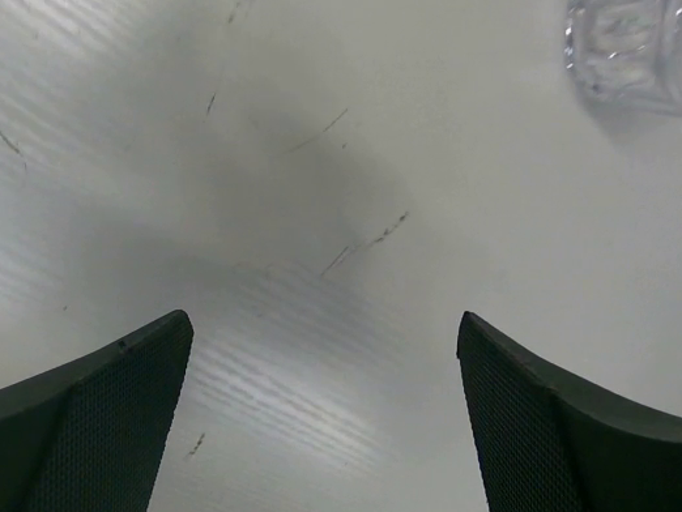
Query: Quick one: depth of the cup at [630, 24]?
Options: 337mm | 233mm | 161mm
Result: 233mm
Query: i need the depth for the surface at [643, 315]
Options: 613mm | 72mm | 301mm | 148mm
Result: 301mm
Query: How far off is the surface at [417, 93] from whoever took this picture?
Options: 210mm | 117mm | 375mm
Result: 210mm
Query: What's the depth of the surface at [268, 416] in this frame?
Options: 235mm | 129mm
Result: 235mm
Query: Which one is less deep in the scene, the surface at [481, 490] or the surface at [157, 150]?
Options: the surface at [157, 150] | the surface at [481, 490]
Result: the surface at [157, 150]
Query: Which is closer to where the photo was taken from, the surface at [67, 51] or the surface at [17, 434]?
Options: the surface at [67, 51] | the surface at [17, 434]
Result: the surface at [17, 434]
